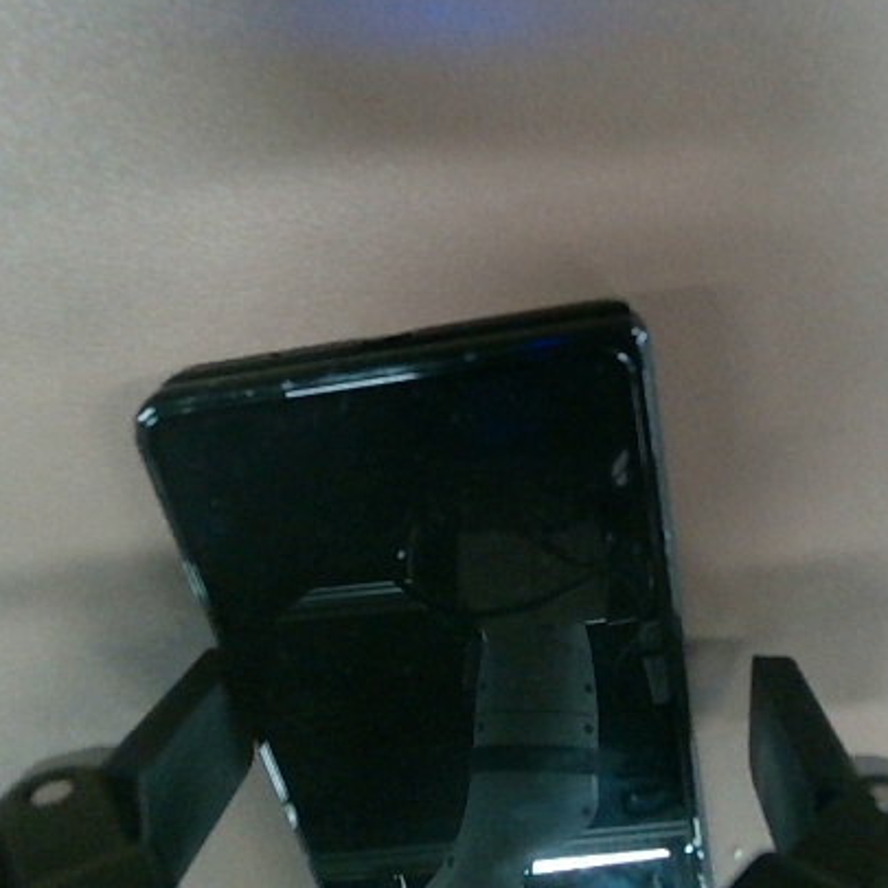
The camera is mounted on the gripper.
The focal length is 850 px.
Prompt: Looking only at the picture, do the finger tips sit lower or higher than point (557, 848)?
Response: higher

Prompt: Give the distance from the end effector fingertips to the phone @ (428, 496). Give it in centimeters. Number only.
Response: 5.8

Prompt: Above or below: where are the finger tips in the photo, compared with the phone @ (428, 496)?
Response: below

